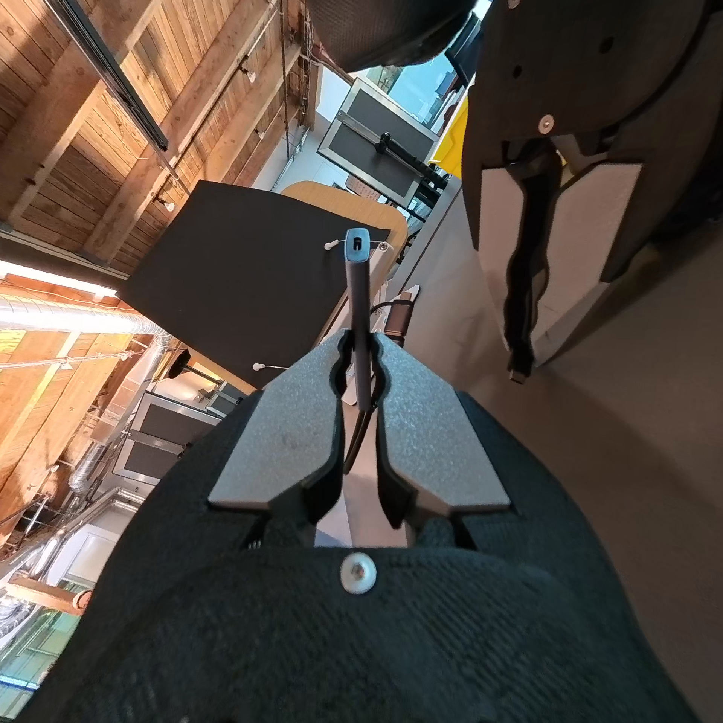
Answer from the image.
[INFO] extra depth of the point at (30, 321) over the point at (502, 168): 2.19 meters
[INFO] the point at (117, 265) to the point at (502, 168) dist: 5.53 meters
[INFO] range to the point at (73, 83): 2.35 meters
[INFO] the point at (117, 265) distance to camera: 4.24 meters
